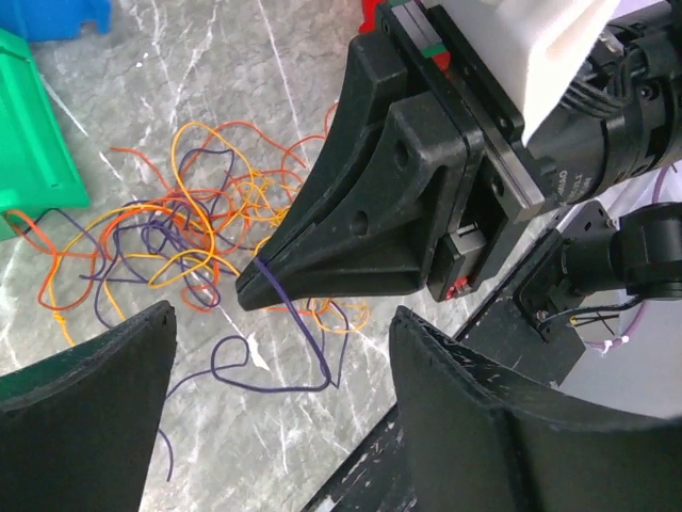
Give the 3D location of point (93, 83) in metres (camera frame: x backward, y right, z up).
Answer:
(-0.336, -0.190, 0.132)

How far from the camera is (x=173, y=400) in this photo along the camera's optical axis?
1.075 feet

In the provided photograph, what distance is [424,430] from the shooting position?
0.356 feet

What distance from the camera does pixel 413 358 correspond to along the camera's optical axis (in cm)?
11.9

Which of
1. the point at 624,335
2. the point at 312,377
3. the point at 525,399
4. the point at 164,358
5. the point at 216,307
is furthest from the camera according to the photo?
the point at 624,335

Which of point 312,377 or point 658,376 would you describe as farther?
point 658,376

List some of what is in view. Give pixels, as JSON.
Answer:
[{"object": "purple wire", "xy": [304, 329]}]

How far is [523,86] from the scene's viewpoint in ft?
0.37

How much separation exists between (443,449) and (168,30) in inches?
15.58

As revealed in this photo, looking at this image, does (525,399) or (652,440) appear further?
(525,399)

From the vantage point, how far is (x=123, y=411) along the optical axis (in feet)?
0.33

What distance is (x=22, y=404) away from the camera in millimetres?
65

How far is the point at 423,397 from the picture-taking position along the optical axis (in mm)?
110

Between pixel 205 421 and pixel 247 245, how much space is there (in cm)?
14.1

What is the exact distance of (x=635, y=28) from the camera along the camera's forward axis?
154mm

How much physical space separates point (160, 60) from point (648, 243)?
0.46 meters

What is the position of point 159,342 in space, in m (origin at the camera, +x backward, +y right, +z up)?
(-0.126, -0.051, -0.025)

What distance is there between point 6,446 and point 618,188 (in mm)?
711
